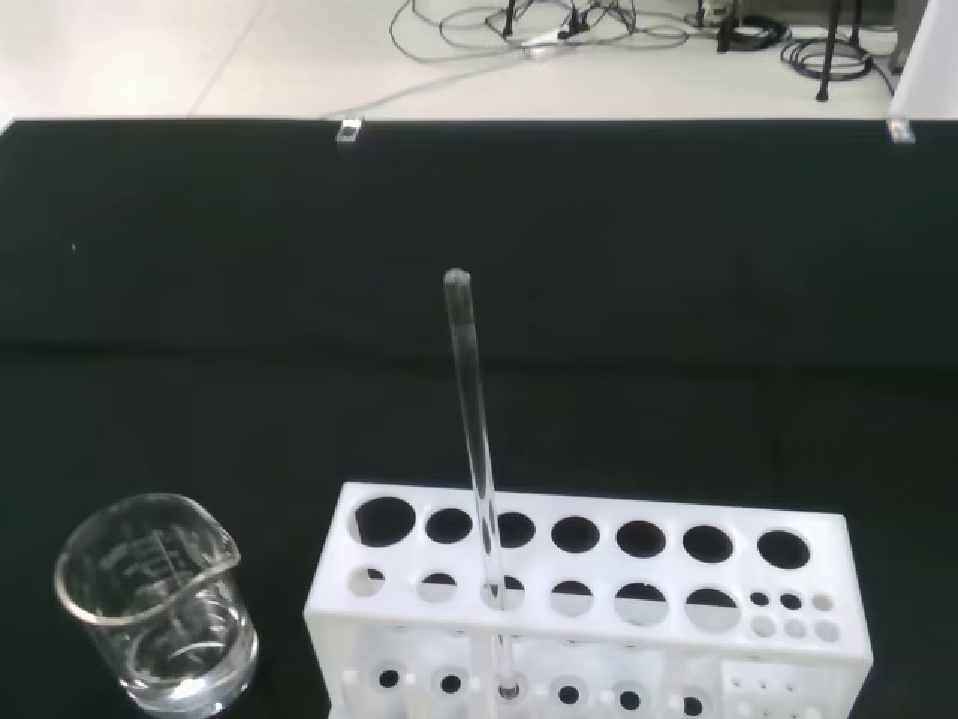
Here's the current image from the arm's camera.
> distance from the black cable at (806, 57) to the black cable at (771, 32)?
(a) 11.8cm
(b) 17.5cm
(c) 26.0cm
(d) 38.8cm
(b) 17.5cm
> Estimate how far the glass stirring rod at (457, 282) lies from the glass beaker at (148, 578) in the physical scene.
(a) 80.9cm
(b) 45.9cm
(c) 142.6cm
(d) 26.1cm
(d) 26.1cm
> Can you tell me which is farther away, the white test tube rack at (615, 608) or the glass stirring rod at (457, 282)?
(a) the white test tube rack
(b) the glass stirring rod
(a) the white test tube rack
